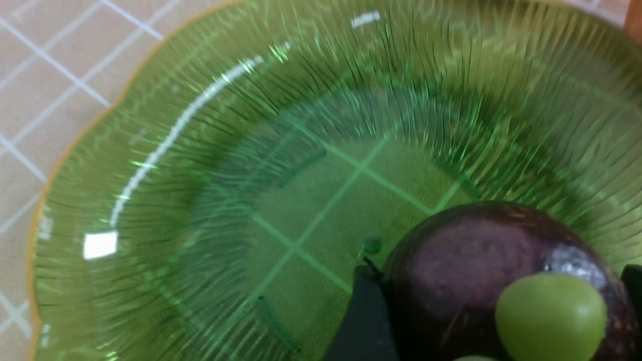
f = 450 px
1. Which object lies further away from the lens, the spot at (570, 139) or the spot at (437, 238)?
the spot at (570, 139)
2. how far away is the mangosteen @ (466, 271) from the camera in this shot
97 mm
3. What's the camera depth reading for the spot at (517, 331)?
88 mm
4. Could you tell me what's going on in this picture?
A dark gripper is at a dark purple fruit with green leafy parts on top, over a see-through green dish on a tiled surface.
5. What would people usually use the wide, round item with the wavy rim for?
Serving or holding food
6. What distance is the spot at (312, 322) from the camera at?
189 mm
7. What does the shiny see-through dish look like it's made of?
Glass or clear plastic
